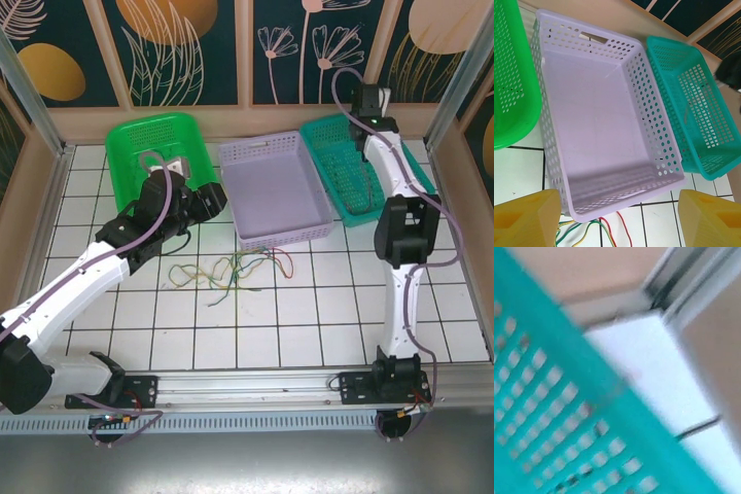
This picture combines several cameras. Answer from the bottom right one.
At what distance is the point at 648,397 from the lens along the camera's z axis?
350mm

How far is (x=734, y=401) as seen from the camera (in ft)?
1.278

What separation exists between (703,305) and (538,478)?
217mm

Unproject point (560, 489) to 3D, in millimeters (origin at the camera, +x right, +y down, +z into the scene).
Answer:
(-31, 64, 238)

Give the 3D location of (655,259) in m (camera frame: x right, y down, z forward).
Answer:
(0.029, -0.088, 0.373)

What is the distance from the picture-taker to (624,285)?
386 mm

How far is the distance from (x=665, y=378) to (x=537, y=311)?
0.189 m

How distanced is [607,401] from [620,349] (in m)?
0.172

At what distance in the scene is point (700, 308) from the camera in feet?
1.283

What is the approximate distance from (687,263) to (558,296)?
107 mm

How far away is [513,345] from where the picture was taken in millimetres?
208

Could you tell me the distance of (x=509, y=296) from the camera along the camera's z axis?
19.7cm

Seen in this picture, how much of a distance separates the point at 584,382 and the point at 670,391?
176 mm

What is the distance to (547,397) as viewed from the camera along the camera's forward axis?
0.209m

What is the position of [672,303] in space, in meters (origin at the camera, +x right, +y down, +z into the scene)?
(0.045, -0.056, 0.399)

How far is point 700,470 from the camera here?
0.189 meters

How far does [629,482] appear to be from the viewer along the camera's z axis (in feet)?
0.663

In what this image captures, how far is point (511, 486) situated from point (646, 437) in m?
0.104
